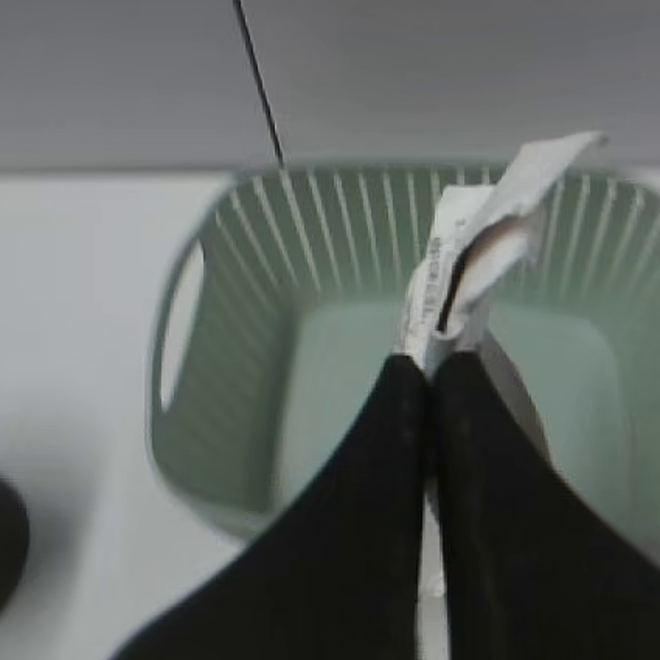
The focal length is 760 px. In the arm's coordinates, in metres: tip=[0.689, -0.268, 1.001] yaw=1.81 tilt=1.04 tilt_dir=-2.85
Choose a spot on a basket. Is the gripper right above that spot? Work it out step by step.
Basket: at (224, 441)
Going straight down, the gripper lands at: (473, 640)
Error right in the picture ≈ -0.094 m
Error up in the picture ≈ 0.066 m
Picture right, in the arm's axes = (cos(yaw), sin(yaw)) = (cos(1.81), sin(1.81)) = (-0.237, 0.972)
Picture up, in the arm's axes = (-sin(yaw), cos(yaw)) = (-0.972, -0.237)
Move = error right × picture right + error up × picture up = -0.094 × (-0.237, 0.972) + 0.066 × (-0.972, -0.237) = (-0.042, -0.107) m
New position = tip + move = (0.689, -0.268) + (-0.042, -0.107) = (0.647, -0.375) m
Distance to move = √((-0.042)² + (-0.107)²) = 0.115 m
Lined up (within 0.02 m)? 0.115 ≥ 0.02, so no
